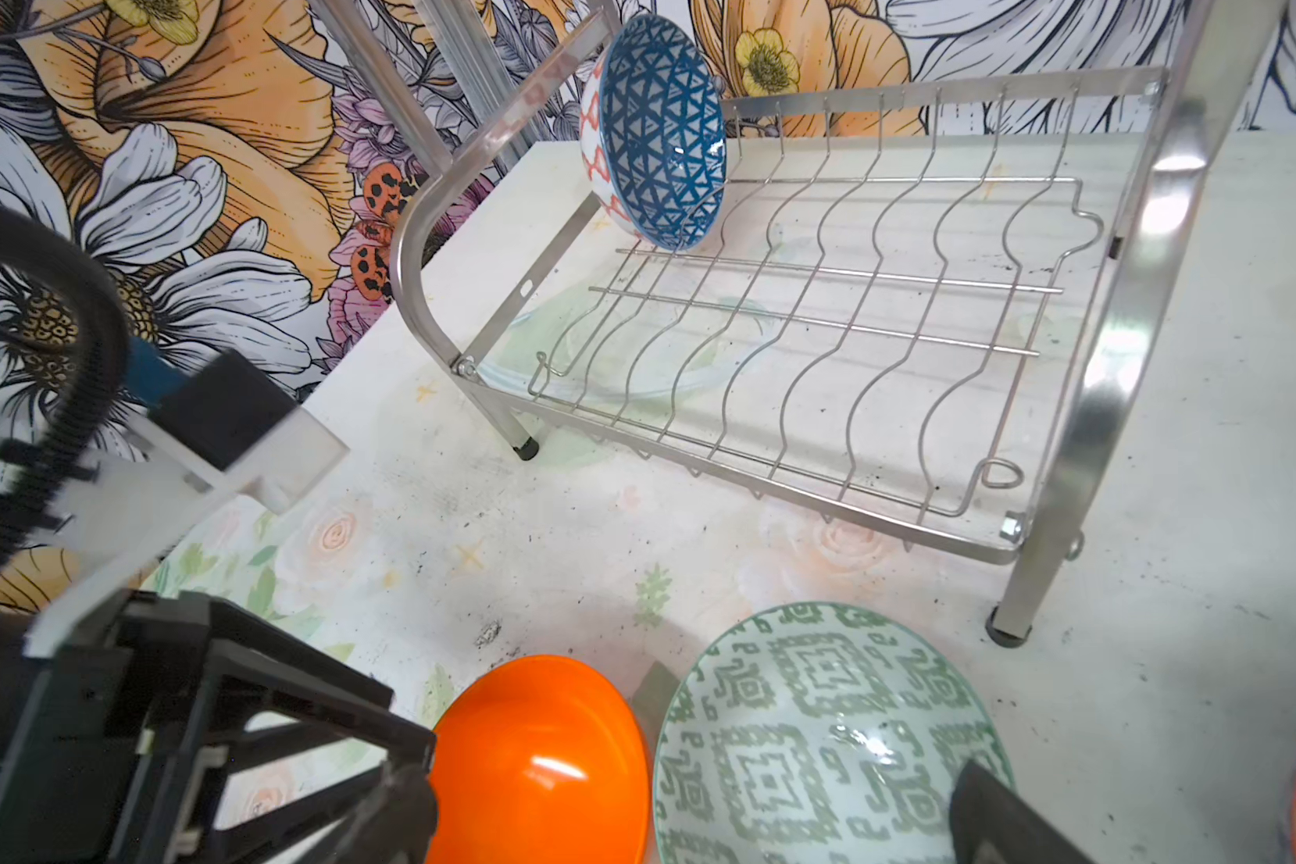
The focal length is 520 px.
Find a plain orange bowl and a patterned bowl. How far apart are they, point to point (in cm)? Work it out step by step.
Plain orange bowl: pixel (539, 769), depth ≈ 24.7 cm
Patterned bowl: pixel (825, 726), depth ≈ 22.8 cm
Gap across the image ≈ 13.2 cm
Depth gap = 24.7 - 22.8 = 1.9 cm
Straight-line distance = √(gap across the image² + depth gap²) = √(13.2² + 1.9²) = 13.3 cm
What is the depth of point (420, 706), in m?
0.31
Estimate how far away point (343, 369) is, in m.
0.53
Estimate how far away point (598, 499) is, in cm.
34.0
